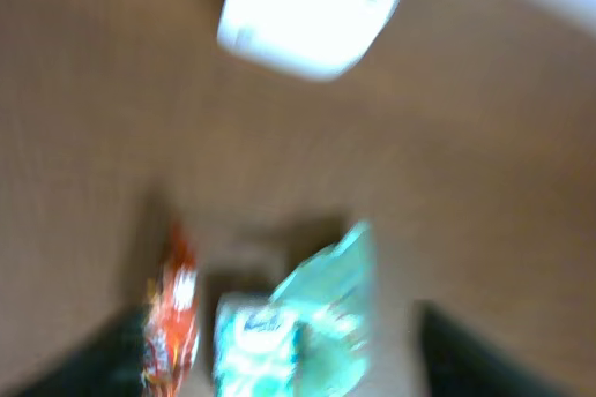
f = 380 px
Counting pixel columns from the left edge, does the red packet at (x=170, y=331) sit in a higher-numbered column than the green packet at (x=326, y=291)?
No
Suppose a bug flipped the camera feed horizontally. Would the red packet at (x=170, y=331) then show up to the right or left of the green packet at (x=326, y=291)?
Right
